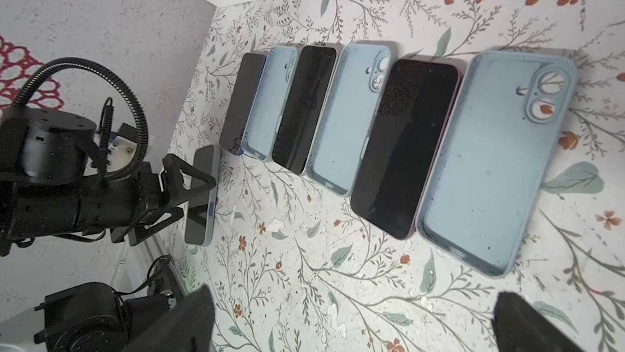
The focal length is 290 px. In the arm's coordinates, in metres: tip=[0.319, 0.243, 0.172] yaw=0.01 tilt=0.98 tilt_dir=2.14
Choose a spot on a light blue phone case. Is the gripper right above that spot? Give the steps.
Light blue phone case: at (280, 63)
Where the gripper would land: (483, 273)
Gap right in the image ~ -0.241 m
Gap up in the image ~ 0.245 m
Image right, in the arm's axes = (cos(yaw), sin(yaw)) = (cos(0.01), sin(0.01)) = (1.000, 0.010)
Image up, in the arm's axes = (-sin(yaw), cos(yaw)) = (-0.010, 1.000)
Move = gap right * image right + gap up * image up = -0.241 * (1.000, 0.010) + 0.245 * (-0.010, 1.000) = (-0.243, 0.243) m
Target = tip + move = (0.319, 0.243) + (-0.243, 0.243) = (0.076, 0.486) m
Length of the move = sqrt((-0.243)**2 + 0.243**2) = 0.344 m
Lined up (within 0.02 m)? 0.344 >= 0.02, so no
